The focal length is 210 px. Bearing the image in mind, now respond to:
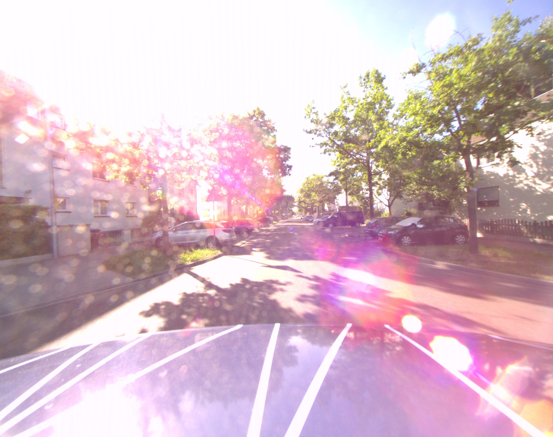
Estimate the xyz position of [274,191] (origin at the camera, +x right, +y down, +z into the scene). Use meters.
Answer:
(-0.34, -4.42, 35.58)

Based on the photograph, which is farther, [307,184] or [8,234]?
[307,184]

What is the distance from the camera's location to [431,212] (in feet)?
86.3

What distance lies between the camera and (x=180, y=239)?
11.2 m

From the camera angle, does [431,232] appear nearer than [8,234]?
No

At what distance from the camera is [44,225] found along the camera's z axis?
8246mm

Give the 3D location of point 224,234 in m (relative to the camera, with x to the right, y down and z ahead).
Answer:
(-2.75, 0.83, 11.21)

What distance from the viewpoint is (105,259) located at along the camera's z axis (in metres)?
9.01

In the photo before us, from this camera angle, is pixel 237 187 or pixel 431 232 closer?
pixel 431 232

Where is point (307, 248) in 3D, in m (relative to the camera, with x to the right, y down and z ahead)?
(1.57, 1.51, 10.85)

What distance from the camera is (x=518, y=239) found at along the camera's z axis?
32.9ft

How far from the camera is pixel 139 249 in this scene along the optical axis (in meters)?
11.6

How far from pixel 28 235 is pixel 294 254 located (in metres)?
9.90

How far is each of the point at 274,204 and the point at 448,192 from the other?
50.2 m

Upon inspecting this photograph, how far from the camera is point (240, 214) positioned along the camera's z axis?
163ft

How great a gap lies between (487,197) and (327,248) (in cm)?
1282

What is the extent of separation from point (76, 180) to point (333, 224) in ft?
76.0

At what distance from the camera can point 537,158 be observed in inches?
452

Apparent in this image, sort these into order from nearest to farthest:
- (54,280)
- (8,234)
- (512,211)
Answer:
(54,280)
(8,234)
(512,211)

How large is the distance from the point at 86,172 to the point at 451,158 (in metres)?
21.2

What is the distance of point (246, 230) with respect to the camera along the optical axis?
20.0 m

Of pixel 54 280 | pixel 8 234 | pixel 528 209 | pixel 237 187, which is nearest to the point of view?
pixel 54 280

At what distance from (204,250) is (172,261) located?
8.25 feet
